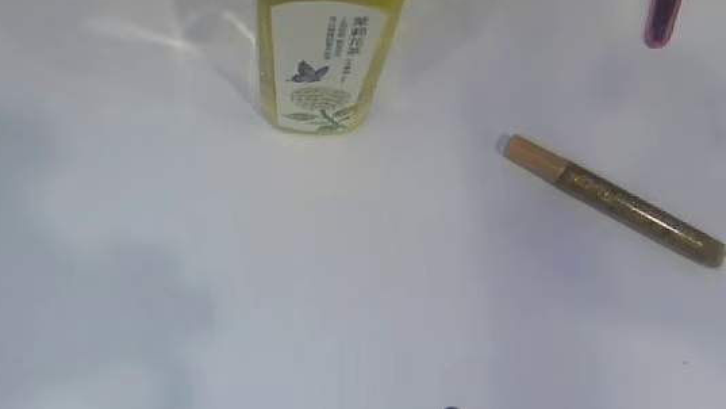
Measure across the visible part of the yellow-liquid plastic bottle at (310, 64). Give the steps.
Actual size ≈ 5.6 cm
Edge pixels: (260, 64), (383, 64)
Size in the image = 383 − 260 = 123 px
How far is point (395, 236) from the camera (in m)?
0.363
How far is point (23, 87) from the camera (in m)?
0.368
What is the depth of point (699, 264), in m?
0.366
